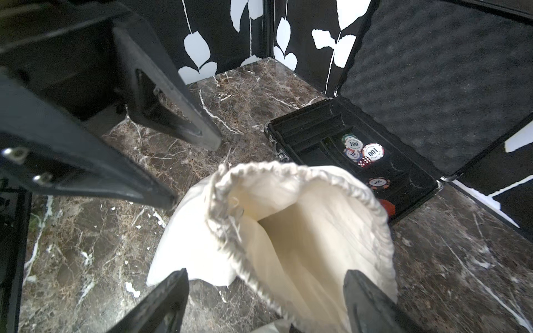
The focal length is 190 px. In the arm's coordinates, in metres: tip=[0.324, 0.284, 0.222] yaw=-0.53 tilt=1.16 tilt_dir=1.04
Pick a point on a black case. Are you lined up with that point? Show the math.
Black case: pixel (434, 49)
Going straight down, the gripper lands at: (265, 315)
Gap right in the image ≈ 0.270 m
Gap up in the image ≈ 0.314 m
Image right, in the arm's axes = (cos(yaw), sin(yaw)) = (cos(-0.53), sin(-0.53)) = (0.863, -0.506)
Image up, in the arm's axes = (-sin(yaw), cos(yaw)) = (0.506, 0.863)
Move = gap right × image right + gap up × image up = 0.270 × (0.863, -0.506) + 0.314 × (0.506, 0.863) = (0.392, 0.134) m
Goal = tip + move = (0.324, 0.284) + (0.392, 0.134) = (0.716, 0.418) m
Distance to move = √(0.392² + 0.134²) = 0.414 m
Lined up (within 0.02 m)? 0.414 ≥ 0.02, so no
